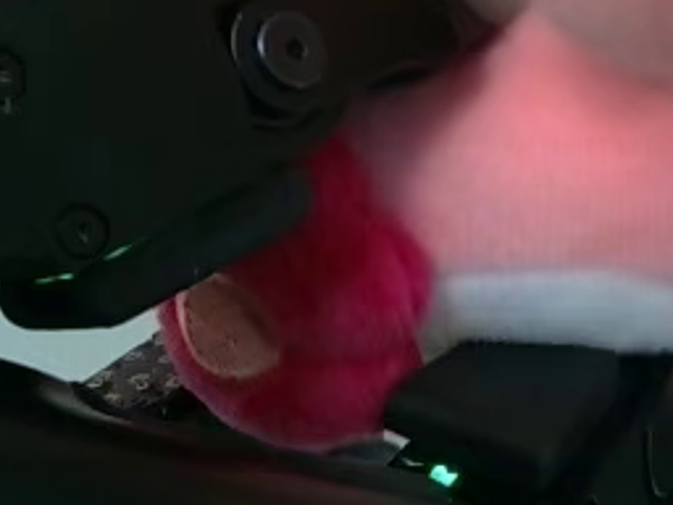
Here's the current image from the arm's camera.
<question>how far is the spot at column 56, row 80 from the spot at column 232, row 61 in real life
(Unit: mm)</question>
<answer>13</answer>
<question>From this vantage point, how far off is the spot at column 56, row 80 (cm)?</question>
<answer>7</answer>
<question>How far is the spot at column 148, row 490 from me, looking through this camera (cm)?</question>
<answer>7</answer>
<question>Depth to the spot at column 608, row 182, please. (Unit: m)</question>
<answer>0.09</answer>
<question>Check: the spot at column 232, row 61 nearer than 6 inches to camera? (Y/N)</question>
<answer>Y.</answer>
